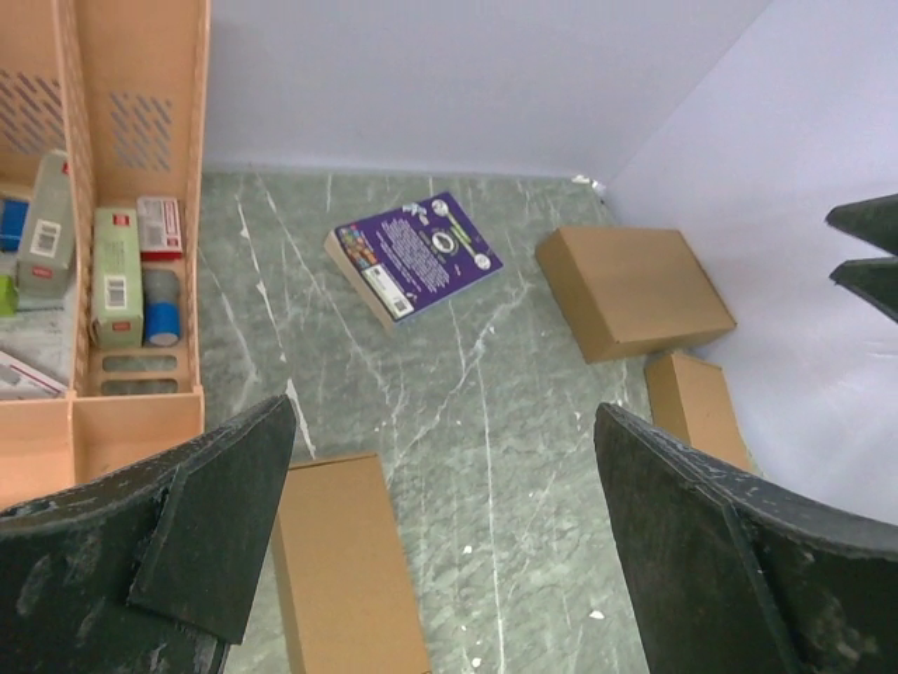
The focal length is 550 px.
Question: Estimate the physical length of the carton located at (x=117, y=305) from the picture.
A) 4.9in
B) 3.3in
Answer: A)

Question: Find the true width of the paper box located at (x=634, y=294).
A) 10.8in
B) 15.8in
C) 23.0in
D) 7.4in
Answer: D)

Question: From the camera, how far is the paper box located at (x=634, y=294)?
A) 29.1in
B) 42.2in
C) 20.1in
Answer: A)

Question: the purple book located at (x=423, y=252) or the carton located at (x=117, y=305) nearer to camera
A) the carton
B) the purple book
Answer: A)

